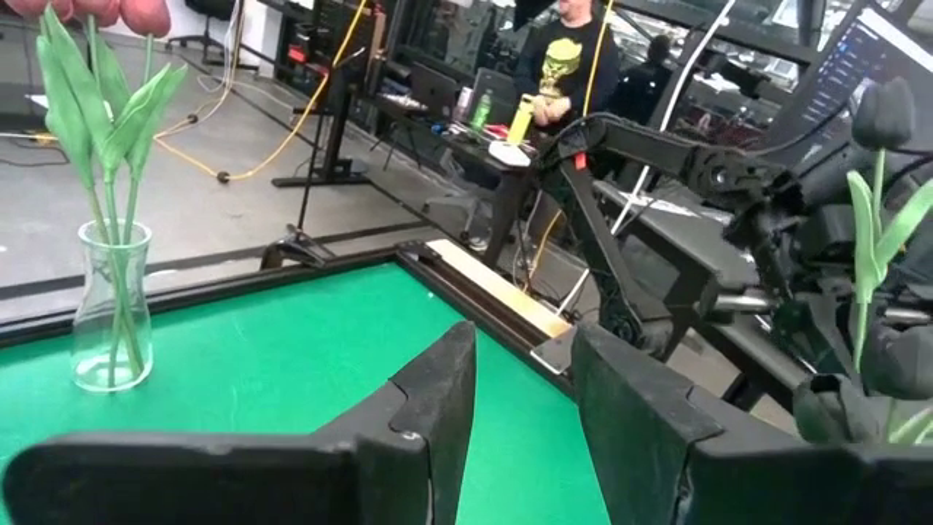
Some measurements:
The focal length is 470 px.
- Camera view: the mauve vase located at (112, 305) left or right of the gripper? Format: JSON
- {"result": "left"}
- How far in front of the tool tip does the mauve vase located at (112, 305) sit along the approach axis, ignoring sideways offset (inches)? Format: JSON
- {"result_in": 10}
